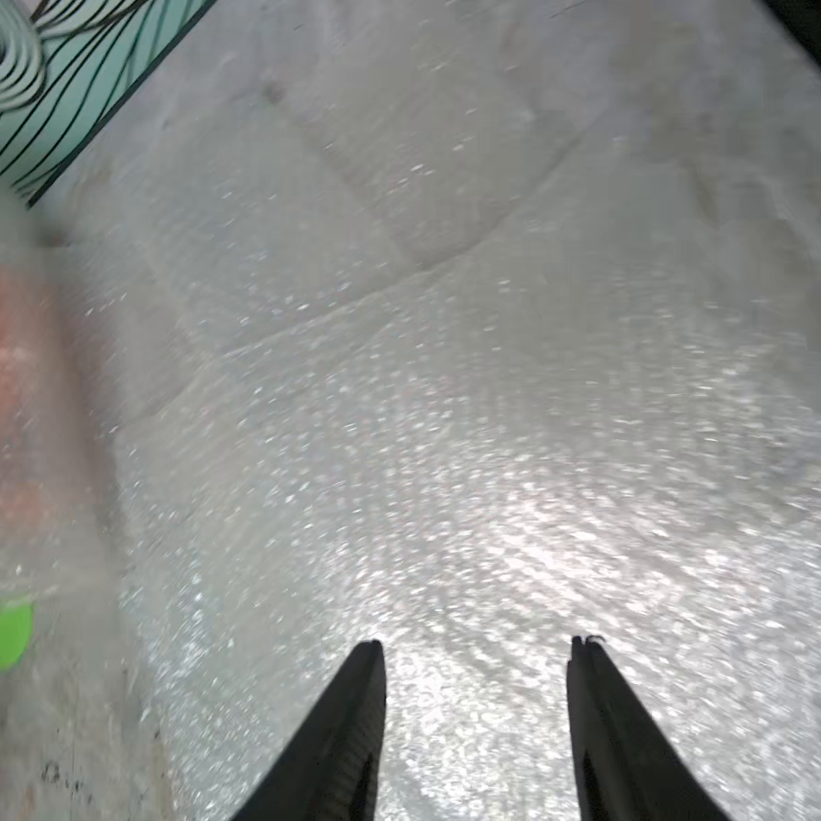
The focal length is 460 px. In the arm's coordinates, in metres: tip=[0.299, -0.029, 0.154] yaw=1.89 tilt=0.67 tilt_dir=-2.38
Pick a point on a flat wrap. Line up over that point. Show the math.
Flat wrap: pixel (508, 426)
Going straight down, the gripper lands at: (558, 554)
Error right in the picture ~ -0.024 m
Error up in the picture ~ 0.061 m
Picture right, in the arm's axes = (cos(yaw), sin(yaw)) = (cos(1.89), sin(1.89)) = (-0.314, 0.949)
Picture up, in the arm's axes = (-sin(yaw), cos(yaw)) = (-0.949, -0.314)
Move = error right * picture right + error up * picture up = -0.024 * (-0.314, 0.949) + 0.061 * (-0.949, -0.314) = (-0.050, -0.042) m
Target = tip + move = (0.299, -0.029) + (-0.050, -0.042) = (0.249, -0.071) m
Length of the move = sqrt((-0.050)**2 + (-0.042)**2) = 0.065 m
Lined up already (within 0.02 m)? 0.065 >= 0.02, so no
